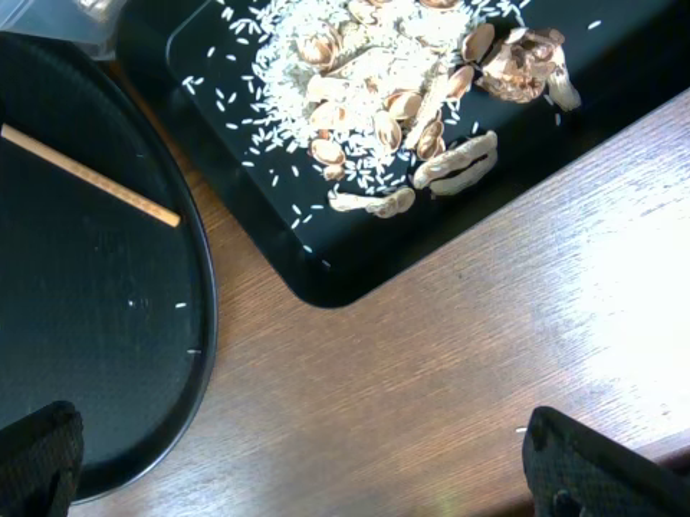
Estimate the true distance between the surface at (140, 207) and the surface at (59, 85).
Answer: 8.5 cm.
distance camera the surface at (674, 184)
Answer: 27.1 cm.
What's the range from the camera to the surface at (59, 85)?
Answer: 26.1 cm.
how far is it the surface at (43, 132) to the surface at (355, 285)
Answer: 21.3 cm.
